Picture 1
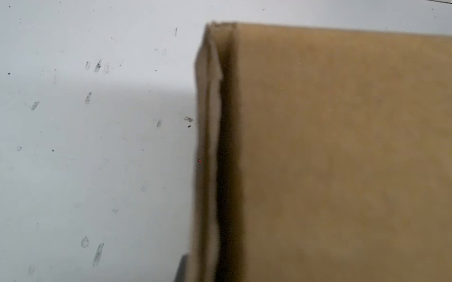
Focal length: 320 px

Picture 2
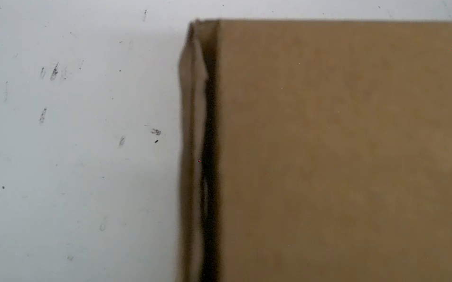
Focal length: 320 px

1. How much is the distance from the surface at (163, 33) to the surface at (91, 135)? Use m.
Approx. 0.103 metres.
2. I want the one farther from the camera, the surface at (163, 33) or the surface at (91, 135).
The surface at (163, 33).
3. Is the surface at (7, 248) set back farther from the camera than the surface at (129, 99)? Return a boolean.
False
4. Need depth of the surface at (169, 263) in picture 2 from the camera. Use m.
Approx. 0.192 metres.
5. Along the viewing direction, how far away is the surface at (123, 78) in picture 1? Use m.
Approx. 0.273 metres.
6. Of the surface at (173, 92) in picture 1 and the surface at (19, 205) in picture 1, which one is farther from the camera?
The surface at (173, 92) in picture 1.
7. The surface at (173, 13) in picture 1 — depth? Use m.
Approx. 0.340 metres.
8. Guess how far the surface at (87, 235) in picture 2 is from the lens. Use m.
Approx. 0.195 metres.
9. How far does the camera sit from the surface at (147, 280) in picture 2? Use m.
Approx. 0.188 metres.
